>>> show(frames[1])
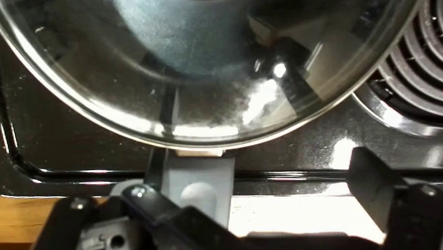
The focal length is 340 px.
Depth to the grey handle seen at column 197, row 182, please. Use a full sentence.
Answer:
The camera is separated from the grey handle seen at column 197, row 182 by 184 mm.
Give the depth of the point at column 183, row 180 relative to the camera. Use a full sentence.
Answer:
The image puts the point at column 183, row 180 at a depth of 183 mm.
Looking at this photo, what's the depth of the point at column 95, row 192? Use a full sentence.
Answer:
The point at column 95, row 192 appears at a camera distance of 279 mm.
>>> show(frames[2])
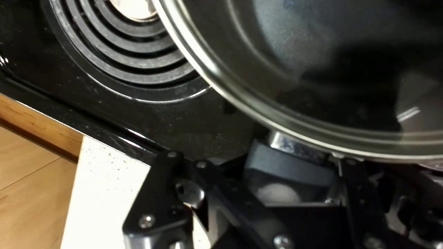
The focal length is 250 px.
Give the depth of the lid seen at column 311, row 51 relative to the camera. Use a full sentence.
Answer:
The camera is separated from the lid seen at column 311, row 51 by 170 mm.
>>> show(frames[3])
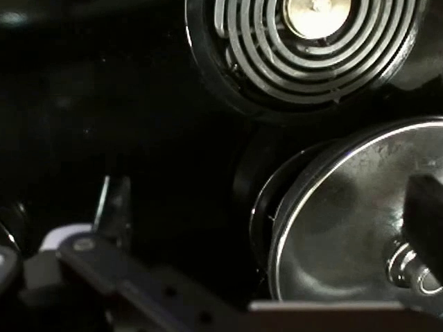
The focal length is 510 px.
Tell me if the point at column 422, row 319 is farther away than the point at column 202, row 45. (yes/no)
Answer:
No
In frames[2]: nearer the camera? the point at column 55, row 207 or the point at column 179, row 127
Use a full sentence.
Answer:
Measured from the camera, the closer of the point at column 55, row 207 and the point at column 179, row 127 is the point at column 179, row 127.
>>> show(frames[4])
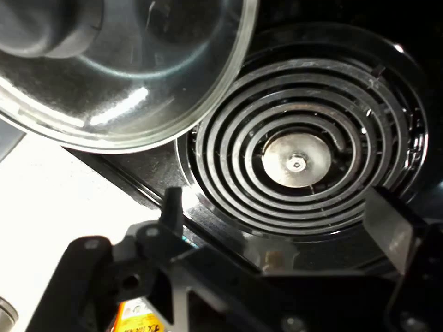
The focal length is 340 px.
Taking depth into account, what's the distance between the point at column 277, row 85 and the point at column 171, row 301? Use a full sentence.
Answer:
The direct distance between the point at column 277, row 85 and the point at column 171, row 301 works out to 213 mm.
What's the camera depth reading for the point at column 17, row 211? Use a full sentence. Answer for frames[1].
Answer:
The camera is separated from the point at column 17, row 211 by 1341 mm.
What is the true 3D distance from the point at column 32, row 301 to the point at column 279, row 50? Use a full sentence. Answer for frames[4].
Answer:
The real-world distance between the point at column 32, row 301 and the point at column 279, row 50 is approximately 690 mm.
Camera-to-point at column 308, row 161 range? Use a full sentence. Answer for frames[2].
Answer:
From the lens, the point at column 308, row 161 is about 129 mm away.
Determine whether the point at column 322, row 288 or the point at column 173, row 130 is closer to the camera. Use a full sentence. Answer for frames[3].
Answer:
Measured from the camera, the closer of the point at column 322, row 288 and the point at column 173, row 130 is the point at column 173, row 130.
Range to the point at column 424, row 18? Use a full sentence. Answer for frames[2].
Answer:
Along the camera's viewing axis, the point at column 424, row 18 is 151 mm out.
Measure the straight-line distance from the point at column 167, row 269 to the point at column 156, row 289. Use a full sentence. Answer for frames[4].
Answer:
The segment joining the point at column 167, row 269 and the point at column 156, row 289 has a length of 24 mm.
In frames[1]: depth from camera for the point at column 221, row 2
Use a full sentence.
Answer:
The estimated depth of the point at column 221, row 2 from the camera is 231 mm.
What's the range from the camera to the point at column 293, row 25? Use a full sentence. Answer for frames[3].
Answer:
The camera sees the point at column 293, row 25 at a depth of 457 mm.
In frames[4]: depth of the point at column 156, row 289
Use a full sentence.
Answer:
The point at column 156, row 289 lies at roughly 117 mm from the camera.
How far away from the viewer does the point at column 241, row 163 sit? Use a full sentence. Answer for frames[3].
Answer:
Looking through the camera, the point at column 241, row 163 is about 521 mm away.
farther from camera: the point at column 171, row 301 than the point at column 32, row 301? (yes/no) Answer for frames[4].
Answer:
No
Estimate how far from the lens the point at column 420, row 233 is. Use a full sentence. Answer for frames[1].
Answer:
The z-distance from the camera to the point at column 420, row 233 is 92 mm.
